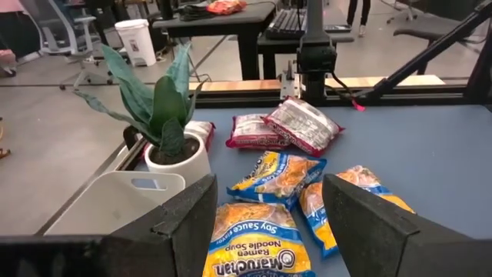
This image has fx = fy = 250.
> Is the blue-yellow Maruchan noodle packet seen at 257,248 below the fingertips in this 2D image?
yes
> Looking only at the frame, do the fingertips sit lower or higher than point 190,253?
higher
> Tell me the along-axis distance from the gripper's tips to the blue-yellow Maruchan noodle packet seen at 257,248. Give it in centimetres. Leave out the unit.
14.1
